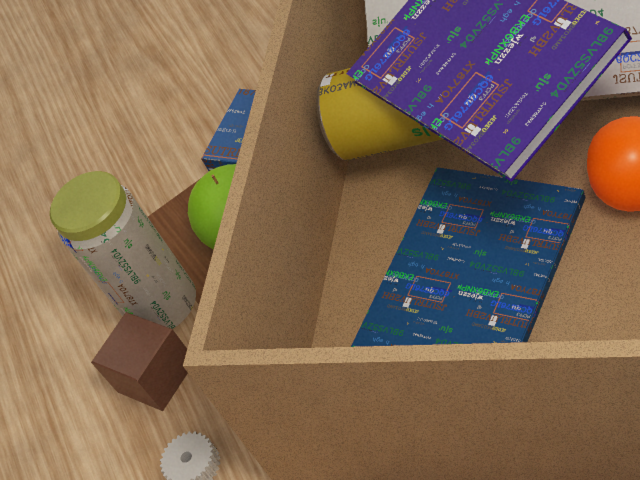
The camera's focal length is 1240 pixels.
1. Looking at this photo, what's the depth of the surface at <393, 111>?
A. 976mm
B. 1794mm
A.
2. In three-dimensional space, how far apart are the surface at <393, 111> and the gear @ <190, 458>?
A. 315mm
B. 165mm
A.
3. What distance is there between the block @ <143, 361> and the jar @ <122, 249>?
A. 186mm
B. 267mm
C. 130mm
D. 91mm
D.
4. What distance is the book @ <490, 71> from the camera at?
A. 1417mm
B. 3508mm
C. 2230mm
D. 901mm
D.
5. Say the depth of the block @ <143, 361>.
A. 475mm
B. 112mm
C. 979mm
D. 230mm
C.
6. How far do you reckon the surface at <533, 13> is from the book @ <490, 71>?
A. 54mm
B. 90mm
A.
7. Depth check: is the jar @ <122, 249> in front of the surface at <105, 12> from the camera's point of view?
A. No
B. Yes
B.
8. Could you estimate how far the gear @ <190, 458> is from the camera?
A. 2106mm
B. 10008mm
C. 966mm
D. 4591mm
C.
